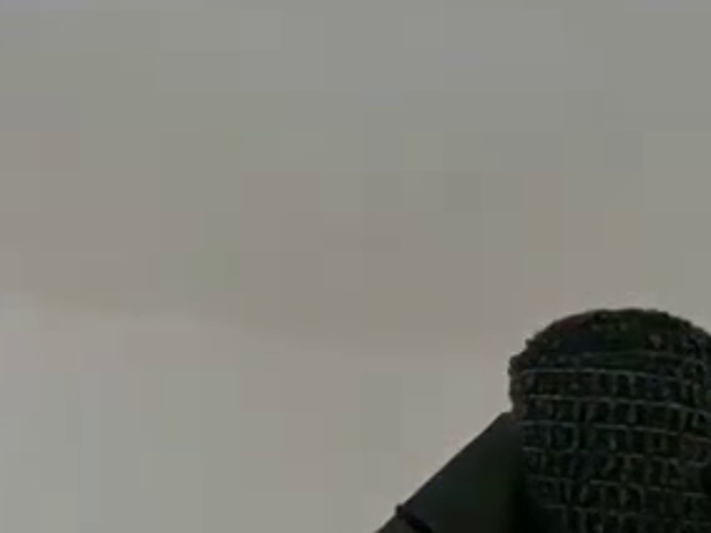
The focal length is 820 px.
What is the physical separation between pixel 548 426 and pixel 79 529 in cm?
24.3

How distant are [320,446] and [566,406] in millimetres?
224

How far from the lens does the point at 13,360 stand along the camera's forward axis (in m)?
0.322

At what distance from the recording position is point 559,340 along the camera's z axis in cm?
9.0

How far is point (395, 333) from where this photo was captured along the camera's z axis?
1.052 feet

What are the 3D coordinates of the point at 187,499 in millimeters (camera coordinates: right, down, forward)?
(-56, 80, 294)

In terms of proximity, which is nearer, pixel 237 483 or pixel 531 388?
pixel 531 388

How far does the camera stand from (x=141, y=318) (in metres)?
0.332

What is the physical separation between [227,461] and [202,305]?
0.065 metres

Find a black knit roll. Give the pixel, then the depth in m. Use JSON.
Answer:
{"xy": [616, 478], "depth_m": 0.080}

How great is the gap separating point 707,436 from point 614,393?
11 millimetres

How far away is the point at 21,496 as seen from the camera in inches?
11.69

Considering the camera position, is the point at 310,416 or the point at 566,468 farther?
the point at 310,416

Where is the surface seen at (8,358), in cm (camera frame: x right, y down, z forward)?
(-12.2, 3.4, 32.2)

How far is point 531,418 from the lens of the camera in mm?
88

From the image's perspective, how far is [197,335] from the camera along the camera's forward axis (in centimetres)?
32.7

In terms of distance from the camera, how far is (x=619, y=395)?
84 mm
